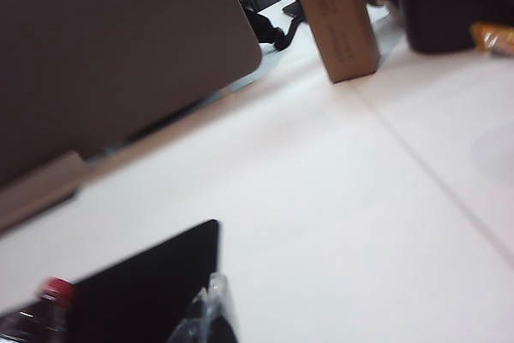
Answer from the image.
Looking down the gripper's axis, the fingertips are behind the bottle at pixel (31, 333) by fifteen centimetres.
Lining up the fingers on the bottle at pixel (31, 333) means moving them nineteen centimetres left and twenty-four centimetres down.
